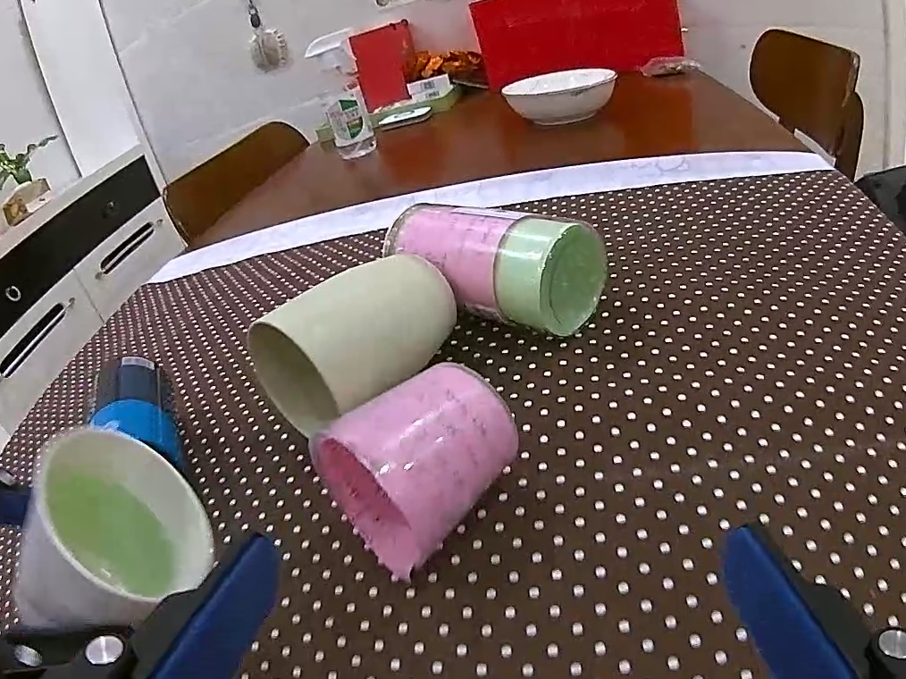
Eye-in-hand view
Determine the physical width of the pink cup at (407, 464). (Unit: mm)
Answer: 58
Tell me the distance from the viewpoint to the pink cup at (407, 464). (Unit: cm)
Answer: 19.8
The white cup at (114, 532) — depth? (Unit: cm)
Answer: 16.2
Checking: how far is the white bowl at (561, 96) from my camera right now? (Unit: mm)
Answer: 664
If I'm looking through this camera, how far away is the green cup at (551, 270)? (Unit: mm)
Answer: 288
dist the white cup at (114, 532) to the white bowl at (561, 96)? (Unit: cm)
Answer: 69.7
